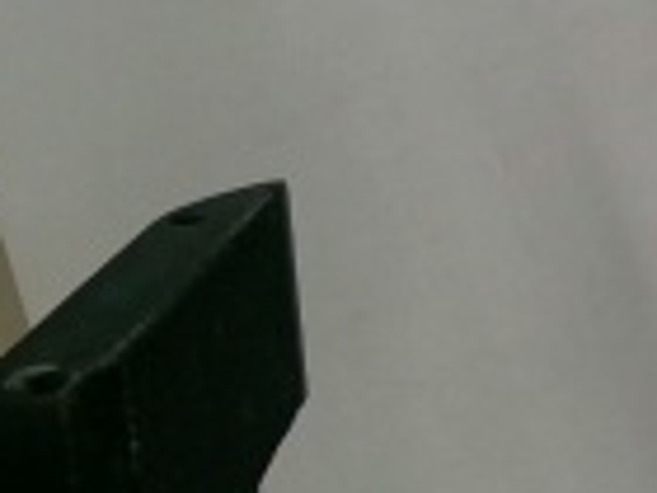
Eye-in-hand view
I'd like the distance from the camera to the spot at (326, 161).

The camera is 242 millimetres from the spot at (326, 161).

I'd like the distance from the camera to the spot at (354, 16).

The camera is 244 millimetres from the spot at (354, 16).

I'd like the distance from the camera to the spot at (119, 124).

The camera is 256 millimetres from the spot at (119, 124).

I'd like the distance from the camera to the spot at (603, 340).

The camera is 222 millimetres from the spot at (603, 340).

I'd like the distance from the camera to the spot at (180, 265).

The camera is 87 millimetres from the spot at (180, 265).

